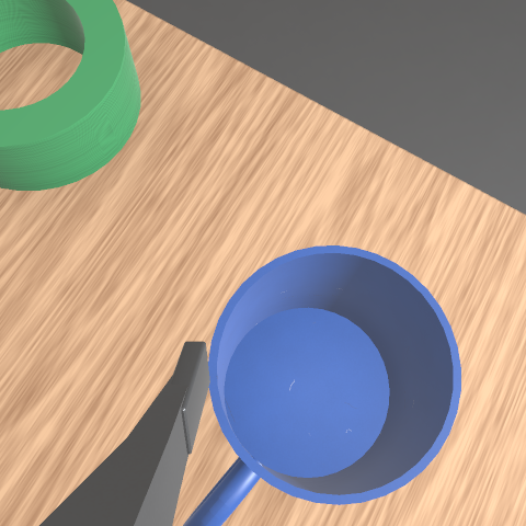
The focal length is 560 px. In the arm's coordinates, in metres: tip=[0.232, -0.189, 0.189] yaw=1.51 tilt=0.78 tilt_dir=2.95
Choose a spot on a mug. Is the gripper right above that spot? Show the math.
Mug: pixel (330, 380)
Spot straight below the gripper: (326, 392)
Offset right in the image ≈ 0.002 m
Offset up in the image ≈ 0.006 m
Image right, in the arm's axes = (cos(yaw), sin(yaw)) = (cos(1.51), sin(1.51)) = (0.061, 0.998)
Image up, in the arm's axes = (-sin(yaw), cos(yaw)) = (-0.998, 0.061)
Move = offset right · image right + offset up · image up = 0.002 · (0.061, 0.998) + 0.006 · (-0.998, 0.061) = (-0.006, 0.002) m
Goal = tip + move = (0.232, -0.189) + (-0.006, 0.002) = (0.226, -0.187) m
Distance to move = √((-0.006)² + 0.002²) = 0.006 m
Lined up (within 0.02 m)? 0.006 < 0.02, so yes
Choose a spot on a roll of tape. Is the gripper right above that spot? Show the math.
Roll of tape: pixel (29, 134)
Spot straight below the gripper: (326, 392)
Offset right in the image ≈ -0.146 m
Offset up in the image ≈ 0.112 m
Image right, in the arm's axes = (cos(yaw), sin(yaw)) = (cos(1.51), sin(1.51)) = (0.061, 0.998)
Image up, in the arm's axes = (-sin(yaw), cos(yaw)) = (-0.998, 0.061)
Move = offset right · image right + offset up · image up = -0.146 · (0.061, 0.998) + 0.112 · (-0.998, 0.061) = (-0.121, -0.139) m
Goal = tip + move = (0.232, -0.189) + (-0.121, -0.139) = (0.111, -0.328) m
Distance to move = √((-0.121)² + (-0.139)²) = 0.184 m
Lined up (within 0.02 m)? 0.184 ≥ 0.02, so no
